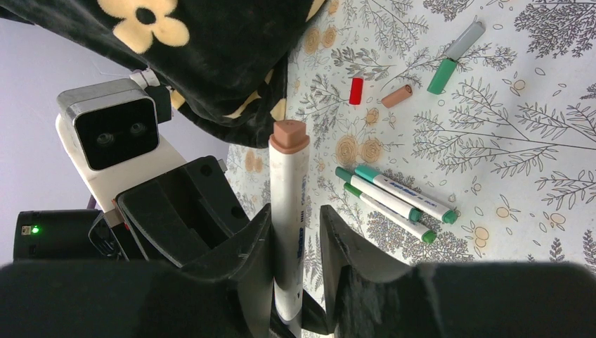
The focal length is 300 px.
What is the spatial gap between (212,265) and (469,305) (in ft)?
0.195

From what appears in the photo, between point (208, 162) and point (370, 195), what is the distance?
0.198 metres

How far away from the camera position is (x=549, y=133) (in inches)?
8.28

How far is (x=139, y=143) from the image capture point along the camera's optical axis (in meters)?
0.184

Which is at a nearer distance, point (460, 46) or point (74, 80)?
point (460, 46)

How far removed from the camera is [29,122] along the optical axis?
0.538 metres

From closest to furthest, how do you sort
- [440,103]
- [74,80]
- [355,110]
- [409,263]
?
[440,103]
[409,263]
[355,110]
[74,80]

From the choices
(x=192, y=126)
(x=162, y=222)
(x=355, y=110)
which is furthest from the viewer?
(x=192, y=126)

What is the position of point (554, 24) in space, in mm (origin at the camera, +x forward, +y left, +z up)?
(210, -176, 103)

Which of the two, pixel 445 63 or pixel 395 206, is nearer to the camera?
pixel 445 63

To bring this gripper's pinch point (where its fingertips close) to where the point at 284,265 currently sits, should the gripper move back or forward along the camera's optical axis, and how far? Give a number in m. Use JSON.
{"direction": "back", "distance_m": 0.027}

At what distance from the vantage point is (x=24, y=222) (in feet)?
0.658

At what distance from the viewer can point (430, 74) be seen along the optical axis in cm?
28.6

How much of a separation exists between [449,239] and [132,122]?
26.3 centimetres

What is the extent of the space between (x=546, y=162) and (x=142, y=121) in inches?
10.57

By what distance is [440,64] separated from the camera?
0.269 metres

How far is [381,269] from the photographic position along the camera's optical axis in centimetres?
7.1

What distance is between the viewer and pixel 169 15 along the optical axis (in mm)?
367

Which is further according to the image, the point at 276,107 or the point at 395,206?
the point at 276,107

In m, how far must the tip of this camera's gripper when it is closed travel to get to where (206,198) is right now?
0.062

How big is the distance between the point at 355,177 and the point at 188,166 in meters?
0.213

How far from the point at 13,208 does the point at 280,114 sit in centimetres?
54.3

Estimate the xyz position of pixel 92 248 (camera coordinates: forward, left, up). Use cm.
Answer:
(21.5, 14.9, -5.4)

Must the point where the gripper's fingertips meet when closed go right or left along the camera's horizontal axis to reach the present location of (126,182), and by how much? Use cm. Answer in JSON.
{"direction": "left", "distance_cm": 10.2}

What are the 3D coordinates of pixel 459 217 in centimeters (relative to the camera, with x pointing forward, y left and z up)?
(26.1, -13.7, -3.9)

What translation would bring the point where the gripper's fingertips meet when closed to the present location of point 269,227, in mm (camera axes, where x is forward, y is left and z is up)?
(-38, 11, -2)

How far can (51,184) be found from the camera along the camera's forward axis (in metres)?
0.591
